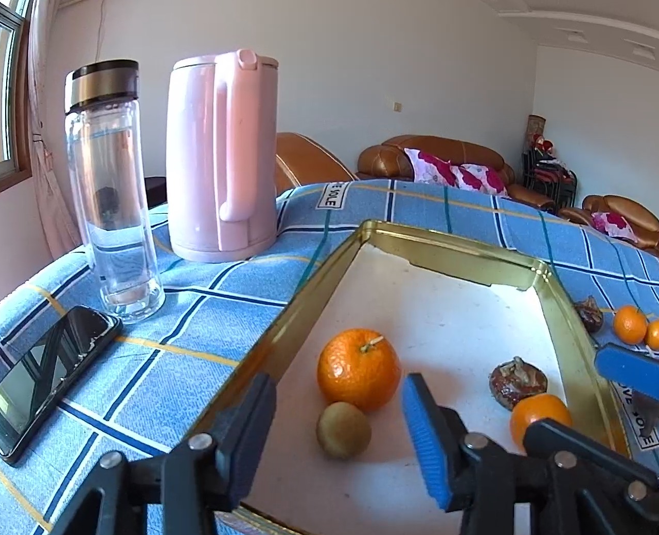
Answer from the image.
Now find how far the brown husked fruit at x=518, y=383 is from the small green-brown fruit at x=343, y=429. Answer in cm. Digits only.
11.0
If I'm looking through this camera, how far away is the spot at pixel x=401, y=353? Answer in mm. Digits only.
206
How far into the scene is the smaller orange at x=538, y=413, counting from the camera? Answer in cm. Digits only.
11.9
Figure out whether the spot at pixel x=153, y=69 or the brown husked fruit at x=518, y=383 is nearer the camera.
brown husked fruit at x=518, y=383
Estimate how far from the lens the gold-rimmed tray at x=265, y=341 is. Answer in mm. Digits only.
148
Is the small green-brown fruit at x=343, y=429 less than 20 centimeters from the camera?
Yes.
